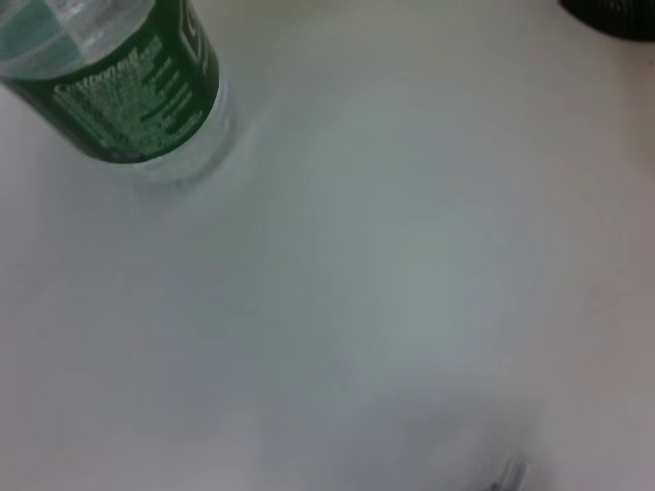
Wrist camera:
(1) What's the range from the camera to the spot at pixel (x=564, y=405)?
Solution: around 198 mm
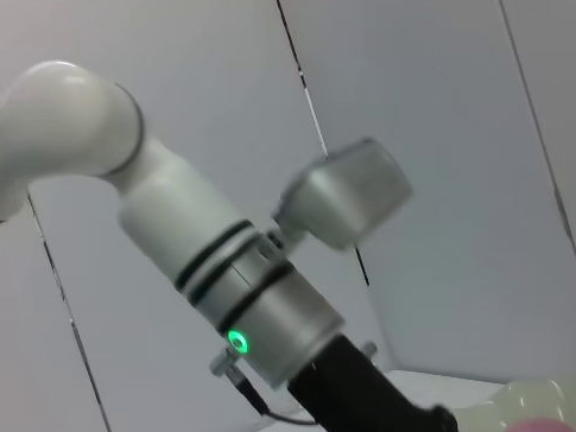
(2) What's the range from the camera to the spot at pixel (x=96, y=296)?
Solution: around 916 mm
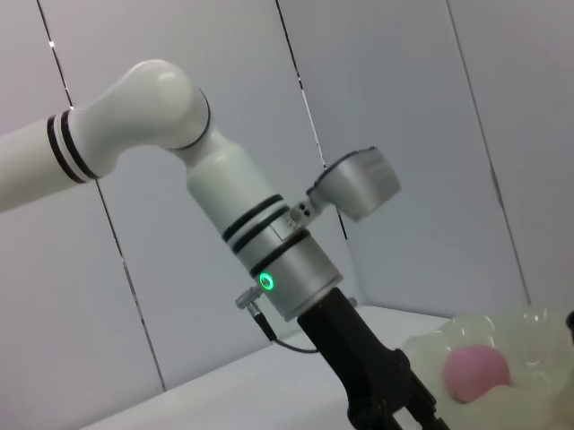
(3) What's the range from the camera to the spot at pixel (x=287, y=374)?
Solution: around 805 mm
